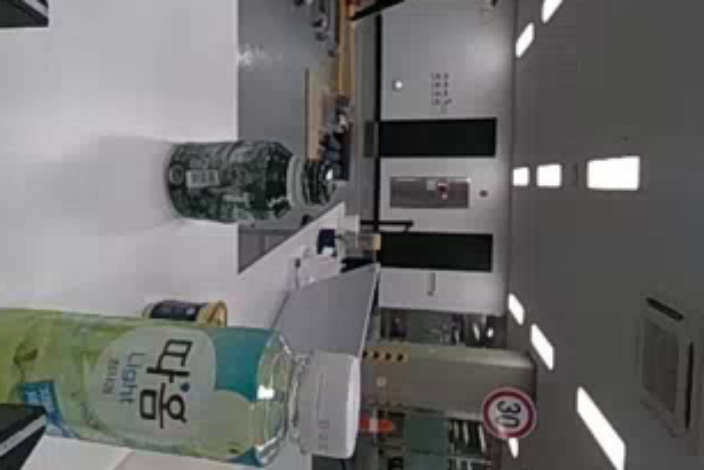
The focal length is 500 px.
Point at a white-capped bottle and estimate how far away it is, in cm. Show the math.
Pixel: (136, 384)
Edges: (150, 448), (162, 321)
Span in pixels = sqrt((162 - 150)**2 + (448 - 321)**2) = 128 px
Physical span ~ 5.1 cm
Distance from the camera = focal length * physical span / span in pixels = 500 * 5.1 / 128 = 19.9 cm
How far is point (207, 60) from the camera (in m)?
0.48
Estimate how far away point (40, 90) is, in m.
0.27
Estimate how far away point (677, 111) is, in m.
3.40
